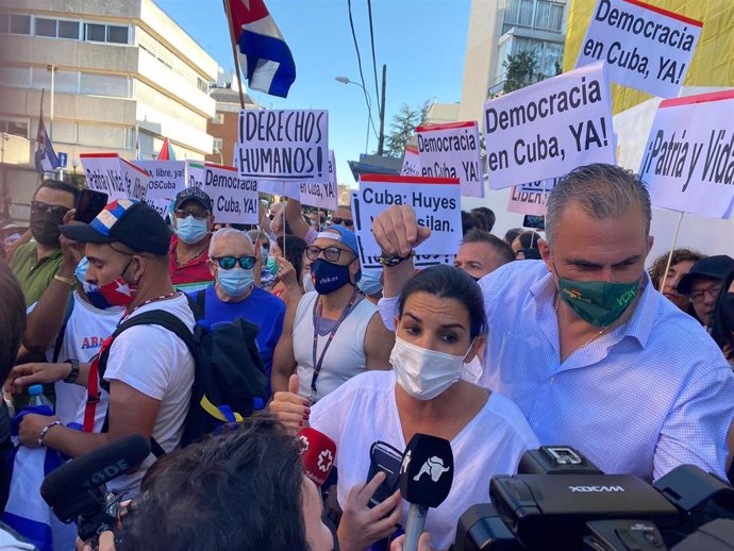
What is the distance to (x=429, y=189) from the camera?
3736 millimetres

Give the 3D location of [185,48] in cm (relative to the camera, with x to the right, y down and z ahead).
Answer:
(-1658, -2077, 5184)

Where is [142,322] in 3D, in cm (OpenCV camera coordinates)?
(-85, 18, 215)

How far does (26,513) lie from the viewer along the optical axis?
1814 mm

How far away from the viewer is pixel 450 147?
4887 millimetres

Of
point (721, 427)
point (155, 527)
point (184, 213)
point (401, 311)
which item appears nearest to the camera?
point (155, 527)

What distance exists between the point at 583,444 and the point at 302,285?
4002 millimetres

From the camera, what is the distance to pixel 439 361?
1921 millimetres

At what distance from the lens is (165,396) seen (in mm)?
2182

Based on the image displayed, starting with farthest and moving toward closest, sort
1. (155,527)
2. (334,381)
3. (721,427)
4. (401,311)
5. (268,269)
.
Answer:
(268,269) → (334,381) → (401,311) → (721,427) → (155,527)

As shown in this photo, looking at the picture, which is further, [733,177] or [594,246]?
[733,177]

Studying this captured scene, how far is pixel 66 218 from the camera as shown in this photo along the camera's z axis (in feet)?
11.9

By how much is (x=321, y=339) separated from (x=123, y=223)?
1.33 m

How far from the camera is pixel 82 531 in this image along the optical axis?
1.23 m

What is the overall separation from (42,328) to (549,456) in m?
2.66

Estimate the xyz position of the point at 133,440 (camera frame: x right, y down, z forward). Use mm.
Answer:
(-559, 396, 1358)

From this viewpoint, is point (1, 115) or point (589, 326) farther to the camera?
point (589, 326)

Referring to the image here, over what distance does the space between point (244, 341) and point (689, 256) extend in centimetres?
349

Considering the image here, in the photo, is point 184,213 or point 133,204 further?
point 184,213

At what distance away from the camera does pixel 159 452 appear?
7.16ft

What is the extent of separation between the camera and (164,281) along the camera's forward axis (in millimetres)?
2506

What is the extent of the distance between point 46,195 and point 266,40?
3110 mm

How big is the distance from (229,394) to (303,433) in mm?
546
